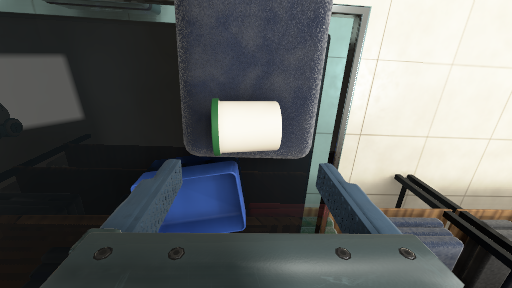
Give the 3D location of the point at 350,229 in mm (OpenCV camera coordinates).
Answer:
(49, 44, 113)

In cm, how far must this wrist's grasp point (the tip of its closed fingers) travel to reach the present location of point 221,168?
26.9

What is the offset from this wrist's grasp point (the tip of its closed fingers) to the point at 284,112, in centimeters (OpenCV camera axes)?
(5.2, -7.4, 20.3)

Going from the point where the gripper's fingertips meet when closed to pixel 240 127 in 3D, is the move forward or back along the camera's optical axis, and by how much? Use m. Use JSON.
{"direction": "forward", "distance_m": 0.128}

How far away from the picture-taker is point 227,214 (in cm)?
50.0

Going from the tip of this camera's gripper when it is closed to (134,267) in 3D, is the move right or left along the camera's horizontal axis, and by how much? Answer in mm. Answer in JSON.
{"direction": "left", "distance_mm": 29}

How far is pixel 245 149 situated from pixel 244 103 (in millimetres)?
65

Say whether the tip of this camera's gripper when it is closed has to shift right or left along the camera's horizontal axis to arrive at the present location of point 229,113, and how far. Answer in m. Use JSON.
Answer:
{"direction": "left", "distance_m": 0.032}

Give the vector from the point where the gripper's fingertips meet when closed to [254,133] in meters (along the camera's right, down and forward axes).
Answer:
(0.002, -0.036, 0.133)

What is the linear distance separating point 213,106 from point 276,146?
10.4 cm

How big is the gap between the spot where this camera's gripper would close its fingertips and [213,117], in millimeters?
143

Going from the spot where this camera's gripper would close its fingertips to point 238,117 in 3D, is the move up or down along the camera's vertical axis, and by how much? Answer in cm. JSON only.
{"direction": "up", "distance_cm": 5.7}

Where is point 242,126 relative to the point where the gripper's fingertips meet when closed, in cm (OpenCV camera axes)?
(-1.4, -4.5, 12.9)

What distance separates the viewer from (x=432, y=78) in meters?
1.300

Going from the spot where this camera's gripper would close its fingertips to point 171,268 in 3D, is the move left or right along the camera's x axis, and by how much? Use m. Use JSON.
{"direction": "left", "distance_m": 0.019}

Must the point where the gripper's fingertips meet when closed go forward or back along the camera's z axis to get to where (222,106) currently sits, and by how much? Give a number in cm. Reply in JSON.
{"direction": "forward", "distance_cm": 13.5}

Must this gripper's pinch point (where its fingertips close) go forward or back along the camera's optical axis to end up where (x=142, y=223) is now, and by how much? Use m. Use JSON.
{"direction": "back", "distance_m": 0.066}

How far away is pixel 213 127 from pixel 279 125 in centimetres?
8.8

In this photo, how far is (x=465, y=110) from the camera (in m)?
1.383

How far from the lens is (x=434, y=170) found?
1.529 m
